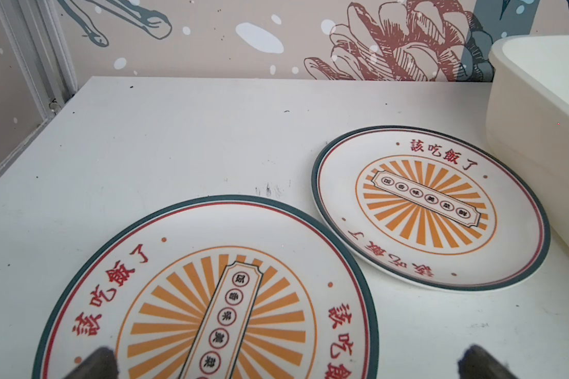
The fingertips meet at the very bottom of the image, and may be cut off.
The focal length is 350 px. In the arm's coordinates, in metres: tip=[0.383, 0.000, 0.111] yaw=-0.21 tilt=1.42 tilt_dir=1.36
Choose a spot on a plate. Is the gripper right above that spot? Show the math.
Plate: pixel (225, 295)
Where the gripper would land: below the image
Offset right in the image ≈ -0.034 m
Offset up in the image ≈ 0.090 m
Image right, in the arm's axes = (cos(yaw), sin(yaw)) = (cos(-0.21), sin(-0.21)) = (0.978, -0.208)
Image up, in the arm's axes = (-sin(yaw), cos(yaw)) = (0.208, 0.978)
Move = offset right × image right + offset up × image up = -0.034 × (0.978, -0.208) + 0.090 × (0.208, 0.978) = (-0.015, 0.095) m
Goal = tip + move = (0.383, 0.000) + (-0.015, 0.095) = (0.368, 0.095) m
Length of the move = √((-0.015)² + 0.095²) = 0.096 m
Lined up (within 0.02 m)? 0.096 ≥ 0.02, so no
